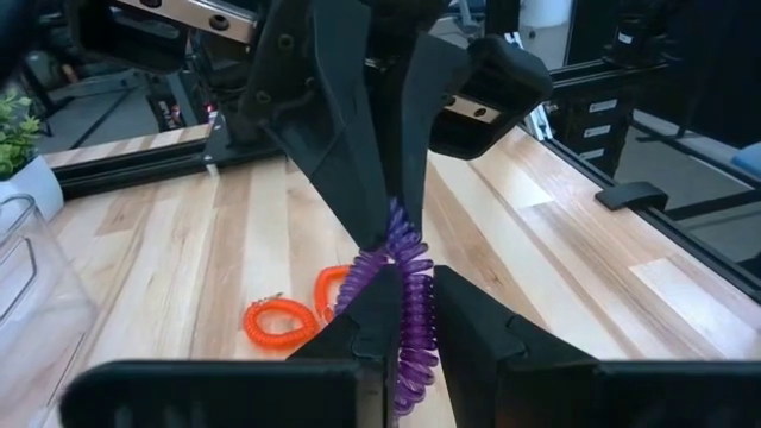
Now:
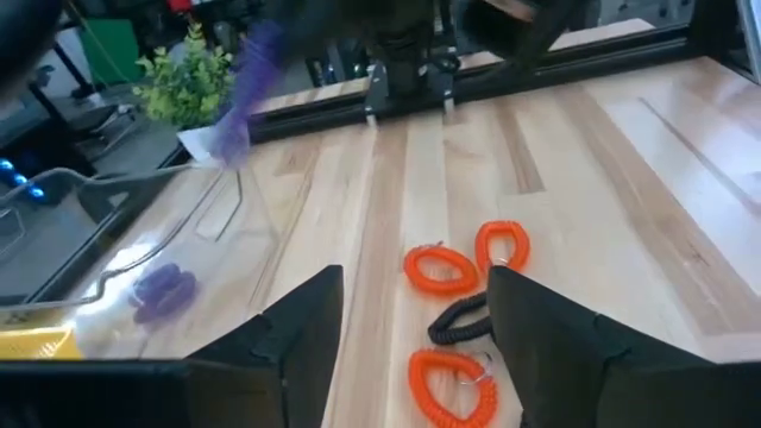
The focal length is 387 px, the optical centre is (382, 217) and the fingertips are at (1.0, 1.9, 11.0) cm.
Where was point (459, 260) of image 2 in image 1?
[299, 310]
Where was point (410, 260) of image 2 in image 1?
[250, 317]
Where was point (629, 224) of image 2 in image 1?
[446, 257]
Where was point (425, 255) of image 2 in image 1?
[264, 309]
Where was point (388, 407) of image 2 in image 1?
out of view
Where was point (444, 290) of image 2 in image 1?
[284, 343]
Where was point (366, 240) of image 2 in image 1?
[204, 301]
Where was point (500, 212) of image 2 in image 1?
[338, 256]
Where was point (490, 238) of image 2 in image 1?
[329, 284]
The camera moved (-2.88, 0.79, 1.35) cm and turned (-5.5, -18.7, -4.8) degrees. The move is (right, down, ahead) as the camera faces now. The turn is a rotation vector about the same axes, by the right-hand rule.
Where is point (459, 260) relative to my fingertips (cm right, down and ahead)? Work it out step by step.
Match in image 1: (299, 310)
Lens distortion: small
With the camera's turn undone = (299, 310) rotated by (5.5, 18.7, 4.8) degrees = (421, 268)
Shift in x = 421 − 459 = -38 px
Pixels from centre = 421 − 382 = 39 px
Depth = (focal length × move right − pixels from centre × move ahead) ÷ shift = (387 × (-2.88) − 39 × 1.35) ÷ (-38) = (-1114.56 − 52.65) ÷ (-38) = -1167.21 ÷ (-38) = 30.7 cm
Right of the camera = (x − centre x) × depth ÷ focal length = (459 − 382) × 30.7 ÷ 387 = 6.1 cm
Down from the camera = (y − centre y) × depth ÷ focal length = (260 − 217) × 30.7 ÷ 387 = 3.4 cm
Offset = (right, down, depth) − fingertips = (6.1, 3.4, 30.7) − (1.0, 1.9, 11.0) = (5.1, 1.5, 19.7) cm
Is that point where the fingertips would close? no
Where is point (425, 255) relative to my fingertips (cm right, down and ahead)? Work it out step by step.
Match in image 1: (264, 309)
Lens distortion: small
With the camera's turn undone = (264, 309) rotated by (5.5, 18.7, 4.8) degrees = (389, 263)
Shift in x = 389 − 425 = -36 px
Pixels from centre = 389 − 382 = 7 px
Depth = (focal length × move right − pixels from centre × move ahead) ÷ shift = (387 × (-2.88) − 7 × 1.35) ÷ (-36) = (-1114.56 − 9.45) ÷ (-36) = -1124.01 ÷ (-36) = 31.2 cm
Right of the camera = (x − centre x) × depth ÷ focal length = (425 − 382) × 31.2 ÷ 387 = 3.5 cm
Down from the camera = (y − centre y) × depth ÷ focal length = (255 − 217) × 31.2 ÷ 387 = 3.1 cm
Offset = (right, down, depth) − fingertips = (3.5, 3.1, 31.2) − (1.0, 1.9, 11.0) = (2.5, 1.2, 20.2) cm
Is that point where the fingertips would close? no
